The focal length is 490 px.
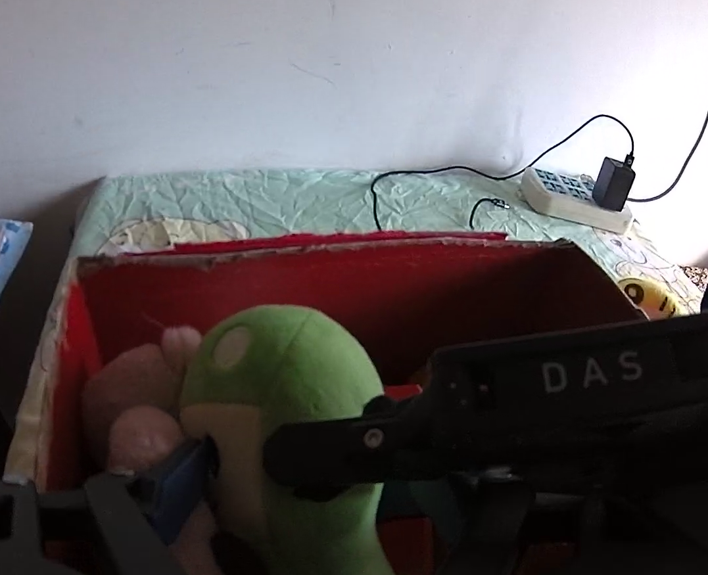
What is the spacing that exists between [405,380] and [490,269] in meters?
0.089

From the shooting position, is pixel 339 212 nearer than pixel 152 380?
No

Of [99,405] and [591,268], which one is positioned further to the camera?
[591,268]

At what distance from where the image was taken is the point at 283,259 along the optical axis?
236 mm

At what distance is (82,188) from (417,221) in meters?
0.417

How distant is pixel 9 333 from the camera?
24.48 inches

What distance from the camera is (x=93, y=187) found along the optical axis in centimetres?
54.9

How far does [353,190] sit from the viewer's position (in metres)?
0.590

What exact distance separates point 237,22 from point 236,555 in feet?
1.762

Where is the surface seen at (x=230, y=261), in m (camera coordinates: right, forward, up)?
(-0.058, 0.226, 0.013)

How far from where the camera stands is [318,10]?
0.505m

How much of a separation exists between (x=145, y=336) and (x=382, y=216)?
0.359m

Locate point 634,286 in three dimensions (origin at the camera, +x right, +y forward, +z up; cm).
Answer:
(22.0, 33.9, 0.6)

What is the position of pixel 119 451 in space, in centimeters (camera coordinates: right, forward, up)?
(-7.1, 13.0, -4.9)

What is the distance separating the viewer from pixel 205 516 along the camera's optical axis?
4.99 inches

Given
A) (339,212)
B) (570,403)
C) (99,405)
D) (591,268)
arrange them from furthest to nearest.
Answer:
(339,212)
(591,268)
(99,405)
(570,403)

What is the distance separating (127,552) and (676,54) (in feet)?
3.146

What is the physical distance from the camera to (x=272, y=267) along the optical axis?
23.7cm

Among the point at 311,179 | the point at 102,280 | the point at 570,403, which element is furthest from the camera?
the point at 311,179

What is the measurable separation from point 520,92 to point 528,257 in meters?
0.458

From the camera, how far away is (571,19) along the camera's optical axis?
0.580m

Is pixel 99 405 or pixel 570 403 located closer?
pixel 570 403

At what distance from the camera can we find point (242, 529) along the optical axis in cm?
13.1
